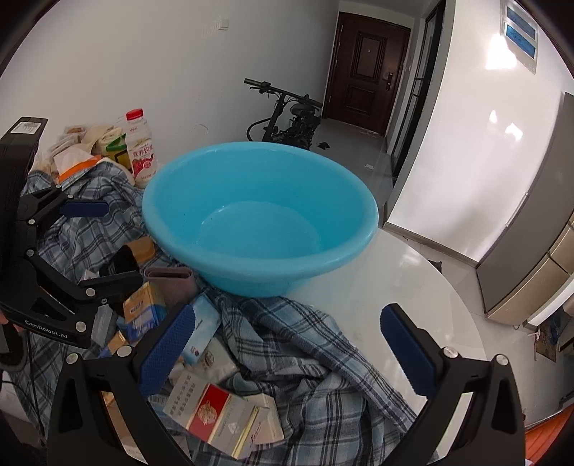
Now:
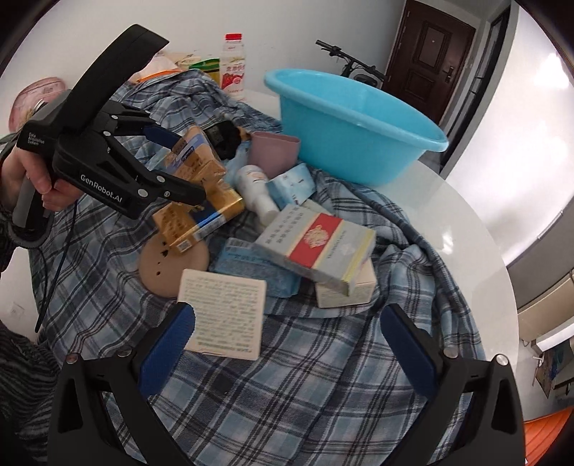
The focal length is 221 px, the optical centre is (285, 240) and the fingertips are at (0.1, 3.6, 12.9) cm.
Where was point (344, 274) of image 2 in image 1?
[233, 451]
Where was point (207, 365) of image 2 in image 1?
out of view
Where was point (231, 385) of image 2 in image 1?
out of view
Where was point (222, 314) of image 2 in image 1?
out of view
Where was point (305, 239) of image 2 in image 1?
[198, 414]
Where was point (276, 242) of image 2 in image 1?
[177, 414]
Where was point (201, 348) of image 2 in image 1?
out of view
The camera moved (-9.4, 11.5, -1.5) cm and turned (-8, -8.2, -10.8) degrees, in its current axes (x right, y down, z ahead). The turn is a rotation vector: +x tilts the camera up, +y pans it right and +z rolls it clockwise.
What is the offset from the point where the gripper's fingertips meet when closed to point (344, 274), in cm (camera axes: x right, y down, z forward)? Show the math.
Same point in image 1: (233, 451)
Lens distortion: too large to triangulate
Depth: about 15.2 cm
Right of the camera: about 4.2 cm
Down from the camera: about 2.4 cm
From the fingertips = (right, down, depth) - fingertips = (4.2, 2.4, 15.2) - (0.1, 3.6, 12.9) = (4.1, -1.2, 2.3) cm
Between the fingers? no
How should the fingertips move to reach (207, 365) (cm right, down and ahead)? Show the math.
Same point in image 1: out of view, so can't triangulate
Depth: about 15.8 cm
Right of the camera: about -6.7 cm
Down from the camera: about 10.6 cm
From the fingertips = (right, down, depth) - fingertips = (-6.7, 10.6, 15.8) - (0.1, 3.6, 12.9) = (-6.8, 7.0, 2.9) cm
Between the fingers? no
